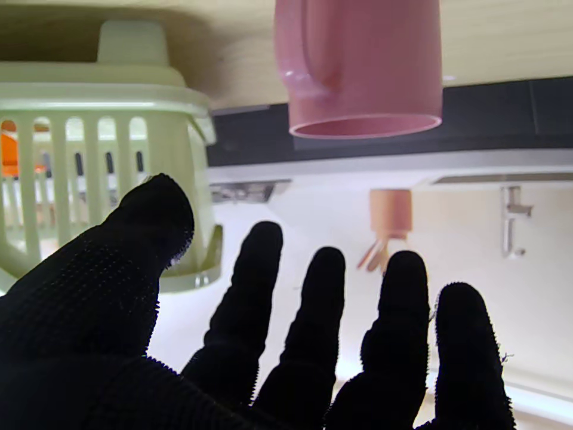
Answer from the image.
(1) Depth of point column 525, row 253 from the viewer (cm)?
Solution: 48.7 centimeters
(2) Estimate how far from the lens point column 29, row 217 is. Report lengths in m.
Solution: 0.214 meters
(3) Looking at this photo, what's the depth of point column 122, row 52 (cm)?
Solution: 23.2 centimeters
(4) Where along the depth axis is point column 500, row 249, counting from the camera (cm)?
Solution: 49.8 centimeters
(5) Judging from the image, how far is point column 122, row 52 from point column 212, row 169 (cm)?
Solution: 44.3 centimeters
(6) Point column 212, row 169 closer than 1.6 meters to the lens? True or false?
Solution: True
